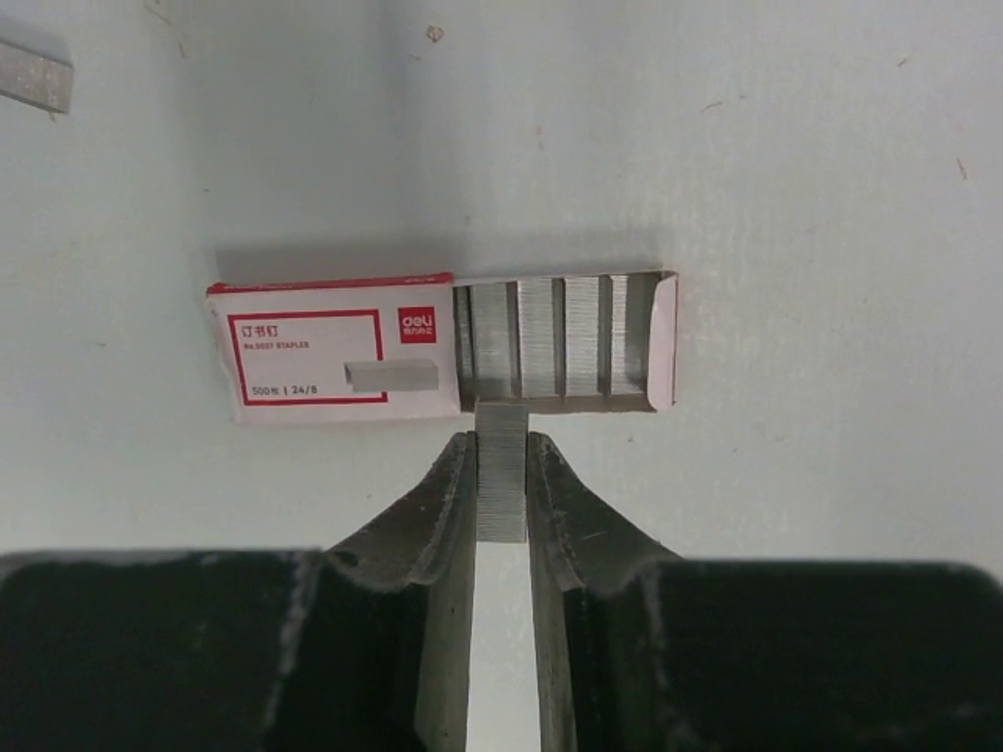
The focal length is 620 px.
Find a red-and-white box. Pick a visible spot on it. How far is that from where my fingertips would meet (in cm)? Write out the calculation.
Where the fingertips would meet: pixel (503, 450), depth ≈ 14.9 cm
Red-and-white box: pixel (339, 351), depth ≈ 16.6 cm
Forward = object depth - fingertip depth = 16.6 - 14.9 = 1.7 cm
Right of the fingertips ≈ -4.5 cm
Down from the fingertips ≈ -2.5 cm
Total distance = √(forward² + right² + down²) = √(1.7² + (-4.5)² + (-2.5)²) = 5.4 cm
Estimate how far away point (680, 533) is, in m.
0.195
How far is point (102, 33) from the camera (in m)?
0.157
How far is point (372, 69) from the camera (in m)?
0.157
